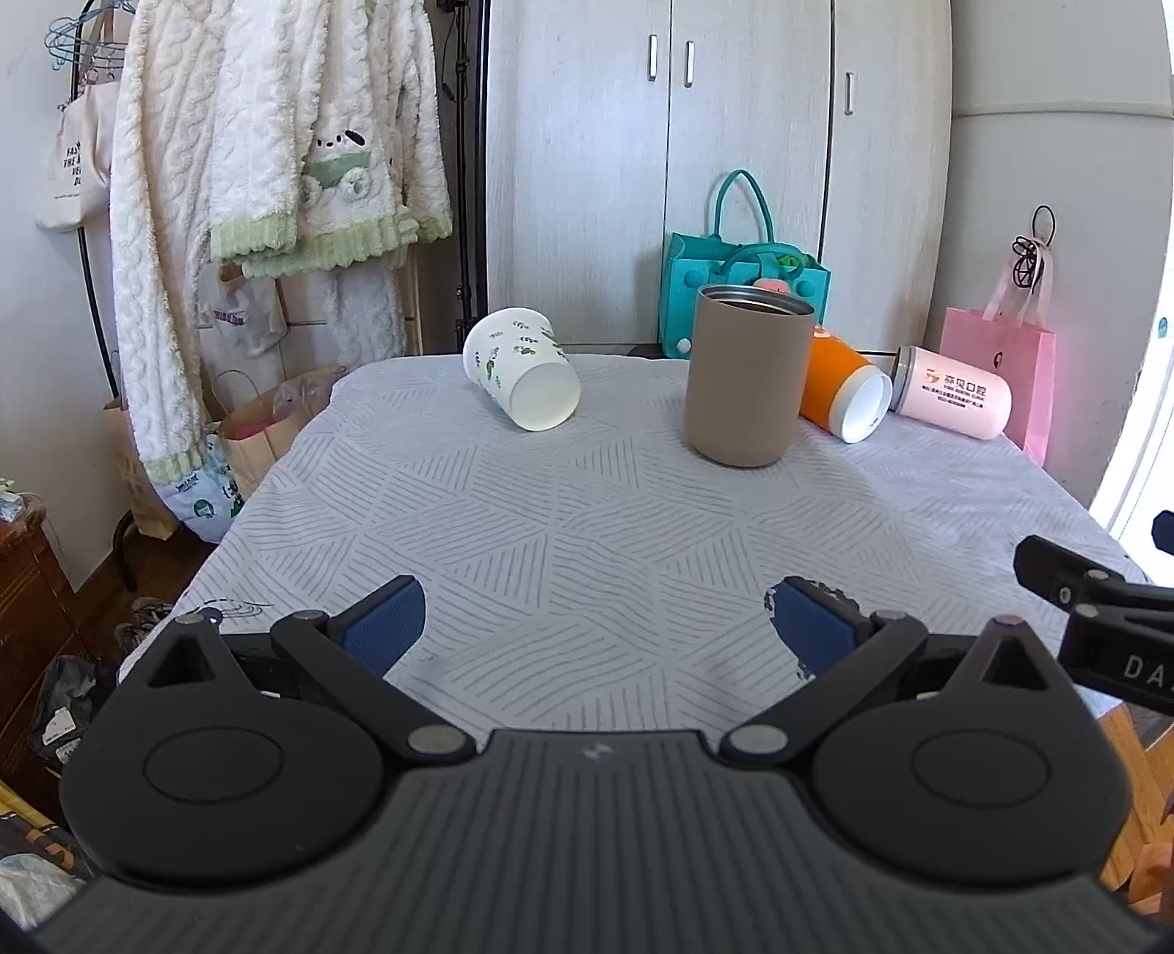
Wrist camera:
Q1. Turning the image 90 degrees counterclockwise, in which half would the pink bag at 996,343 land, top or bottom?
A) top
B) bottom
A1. A

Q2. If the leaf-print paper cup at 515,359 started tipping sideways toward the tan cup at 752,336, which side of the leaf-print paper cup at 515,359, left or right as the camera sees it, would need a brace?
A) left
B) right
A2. B

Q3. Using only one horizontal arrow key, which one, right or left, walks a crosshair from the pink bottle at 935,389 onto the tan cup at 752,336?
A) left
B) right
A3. A

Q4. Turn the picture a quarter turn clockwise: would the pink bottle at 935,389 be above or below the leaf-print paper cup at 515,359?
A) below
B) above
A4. A

